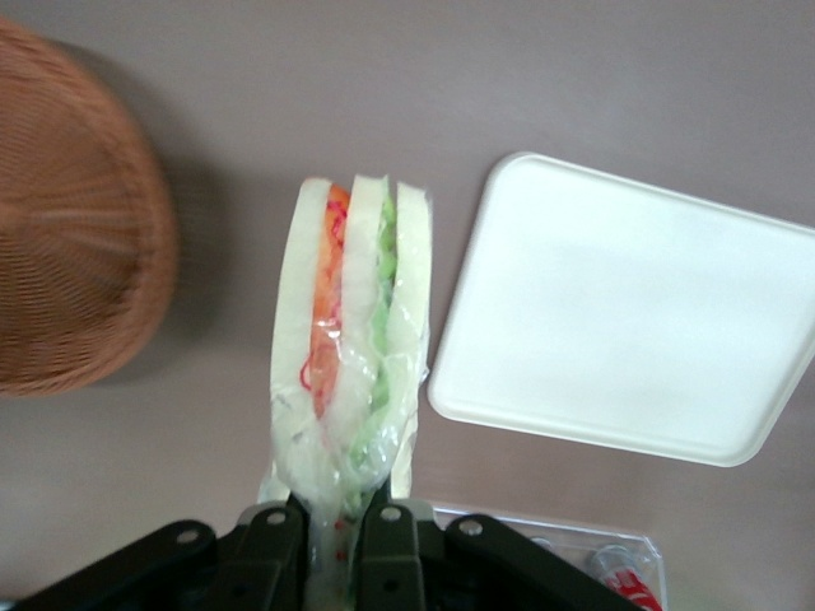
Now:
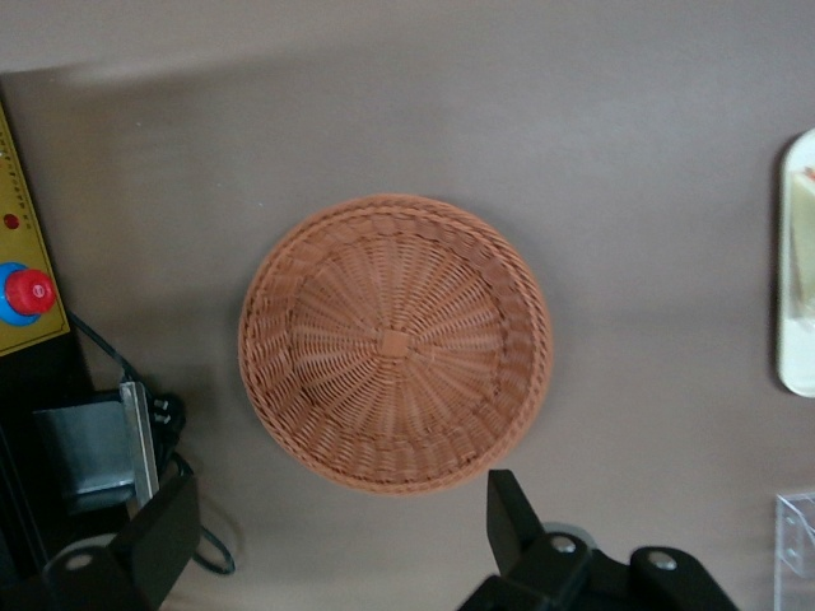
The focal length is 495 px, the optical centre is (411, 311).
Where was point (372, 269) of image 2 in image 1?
out of view
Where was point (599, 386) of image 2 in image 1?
[252, 345]
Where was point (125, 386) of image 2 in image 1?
out of view
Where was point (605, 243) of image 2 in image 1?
[293, 195]
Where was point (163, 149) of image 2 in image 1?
out of view
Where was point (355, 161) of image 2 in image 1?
out of view
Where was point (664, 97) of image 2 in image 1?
[396, 57]
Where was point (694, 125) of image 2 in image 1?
[420, 103]
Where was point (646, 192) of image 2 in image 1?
[350, 156]
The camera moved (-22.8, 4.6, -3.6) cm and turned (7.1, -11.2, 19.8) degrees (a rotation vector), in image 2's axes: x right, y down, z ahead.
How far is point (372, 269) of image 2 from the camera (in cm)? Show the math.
In image 1: out of view, so can't triangulate
Depth by eye ≈ 48.4 cm
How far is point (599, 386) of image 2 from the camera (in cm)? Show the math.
In image 1: (252, 345)
Lens distortion: small
Corrected for the turn = (252, 345) rotated by (-7.1, 11.2, -19.8) degrees = (380, 439)
Shift in x = 380 − 599 = -219 px
Pixels from centre = 380 − 411 = -31 px
Depth = (focal length × move right − pixels from centre × move ahead) / shift = (495 × (-22.8) − (-31) × (-3.6)) / (-219) = (-11286 − 111.6) / (-219) = -11397.6 / (-219) = 52.0 cm
